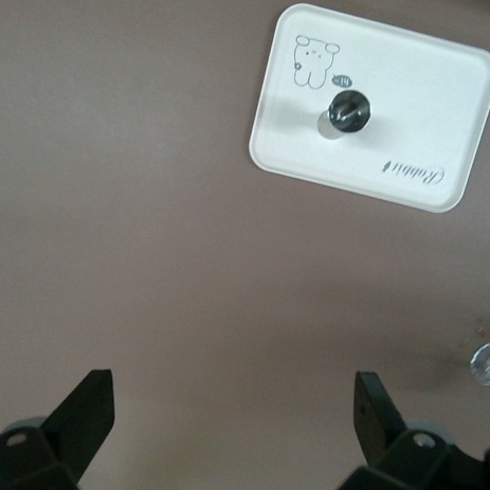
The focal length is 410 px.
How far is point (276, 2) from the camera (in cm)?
53.9
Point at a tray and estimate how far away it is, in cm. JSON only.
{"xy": [424, 101], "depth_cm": 56.1}
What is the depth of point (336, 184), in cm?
57.8
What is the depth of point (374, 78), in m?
0.56
